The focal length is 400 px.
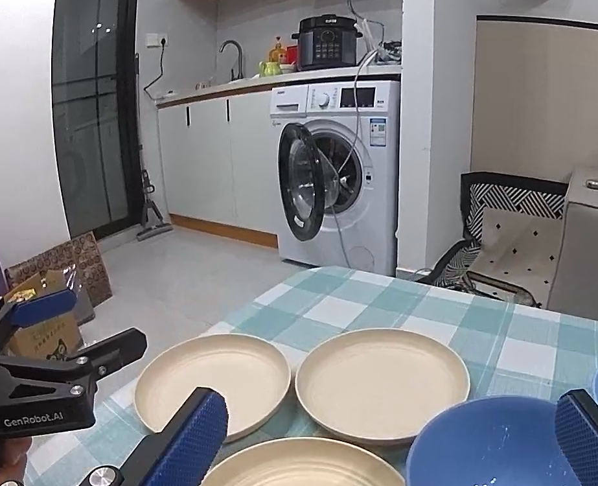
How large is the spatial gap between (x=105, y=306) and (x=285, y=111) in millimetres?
1193

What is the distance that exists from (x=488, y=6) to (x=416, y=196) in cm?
107.7

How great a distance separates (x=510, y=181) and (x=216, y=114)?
1.597 m

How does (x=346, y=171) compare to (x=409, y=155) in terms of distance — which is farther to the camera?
(x=346, y=171)

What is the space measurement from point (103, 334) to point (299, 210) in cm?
98.1

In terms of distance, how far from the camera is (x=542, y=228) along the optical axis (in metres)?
1.625

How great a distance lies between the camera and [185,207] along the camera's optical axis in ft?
8.559

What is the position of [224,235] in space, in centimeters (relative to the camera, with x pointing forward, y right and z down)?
(242.7, -46.2, -5.0)

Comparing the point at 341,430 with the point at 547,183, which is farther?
the point at 547,183

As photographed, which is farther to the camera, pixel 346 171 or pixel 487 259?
pixel 487 259

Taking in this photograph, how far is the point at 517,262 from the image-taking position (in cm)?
174.2

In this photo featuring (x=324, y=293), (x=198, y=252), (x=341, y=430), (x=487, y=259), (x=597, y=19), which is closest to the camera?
(x=341, y=430)

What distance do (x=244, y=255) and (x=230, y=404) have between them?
5.674 ft

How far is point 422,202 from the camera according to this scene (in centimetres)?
146.8

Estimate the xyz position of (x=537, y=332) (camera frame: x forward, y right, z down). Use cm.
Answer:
(49.2, 34.3, 12.8)

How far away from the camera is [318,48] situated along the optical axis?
1611 millimetres

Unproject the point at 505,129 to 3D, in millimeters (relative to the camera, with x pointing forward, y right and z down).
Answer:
(1634, 938, -558)

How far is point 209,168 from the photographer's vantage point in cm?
232.0

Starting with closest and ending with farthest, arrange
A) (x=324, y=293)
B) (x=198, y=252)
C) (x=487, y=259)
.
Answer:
(x=324, y=293) → (x=487, y=259) → (x=198, y=252)

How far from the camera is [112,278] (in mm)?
1991

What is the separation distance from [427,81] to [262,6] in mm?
1659

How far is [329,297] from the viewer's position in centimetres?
65.0

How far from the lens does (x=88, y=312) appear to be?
157.7 centimetres
